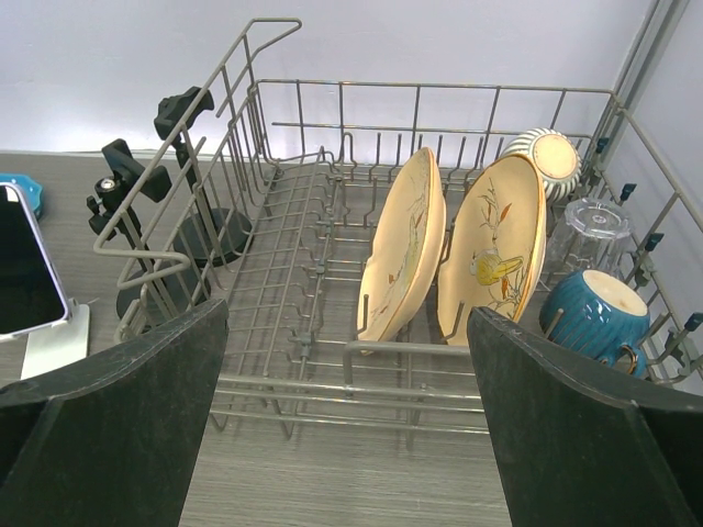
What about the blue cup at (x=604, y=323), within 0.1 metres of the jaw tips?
no

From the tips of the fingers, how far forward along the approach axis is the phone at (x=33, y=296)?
7 inches

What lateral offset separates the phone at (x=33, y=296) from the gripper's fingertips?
left: 13 inches

